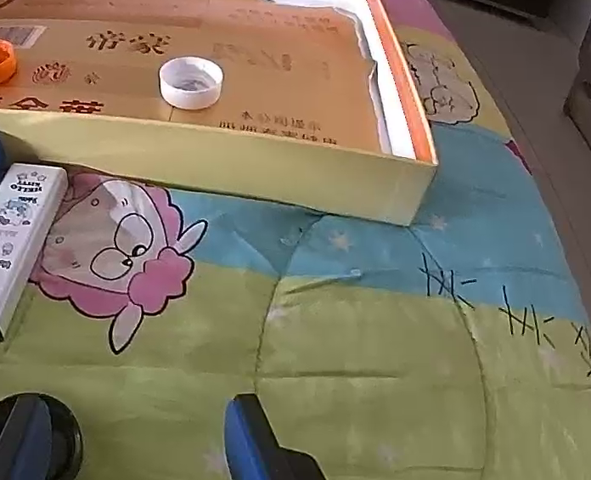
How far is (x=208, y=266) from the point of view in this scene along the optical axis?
0.185 metres

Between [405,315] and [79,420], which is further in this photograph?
[405,315]

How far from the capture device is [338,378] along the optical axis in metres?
0.165

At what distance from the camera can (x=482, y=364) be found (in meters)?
0.180

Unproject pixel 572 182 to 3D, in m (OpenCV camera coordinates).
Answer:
(0.780, -0.163, 1.290)

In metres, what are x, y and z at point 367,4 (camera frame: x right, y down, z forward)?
(0.059, -0.162, 0.339)

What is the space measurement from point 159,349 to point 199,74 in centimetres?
15.2

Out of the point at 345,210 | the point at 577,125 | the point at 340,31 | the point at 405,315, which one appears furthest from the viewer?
the point at 577,125

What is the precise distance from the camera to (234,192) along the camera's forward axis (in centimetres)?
20.9

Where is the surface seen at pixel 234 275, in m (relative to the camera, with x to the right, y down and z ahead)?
(-0.022, 0.013, 0.185)

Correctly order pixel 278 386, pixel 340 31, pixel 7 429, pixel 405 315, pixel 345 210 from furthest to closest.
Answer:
pixel 340 31
pixel 345 210
pixel 405 315
pixel 278 386
pixel 7 429

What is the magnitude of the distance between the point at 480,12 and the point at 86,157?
231.0 centimetres

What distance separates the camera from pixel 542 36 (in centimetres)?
206.9

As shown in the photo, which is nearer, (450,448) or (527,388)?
(450,448)

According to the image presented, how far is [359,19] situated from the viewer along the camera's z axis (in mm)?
351

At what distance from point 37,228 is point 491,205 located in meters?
0.204

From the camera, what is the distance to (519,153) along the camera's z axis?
0.285 m

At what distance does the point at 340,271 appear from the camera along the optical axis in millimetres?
197

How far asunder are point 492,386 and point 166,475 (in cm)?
11.7

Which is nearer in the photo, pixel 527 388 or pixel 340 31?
pixel 527 388

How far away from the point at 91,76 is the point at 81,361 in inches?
6.54

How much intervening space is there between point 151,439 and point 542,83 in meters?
1.926

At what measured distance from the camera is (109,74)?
9.99 inches
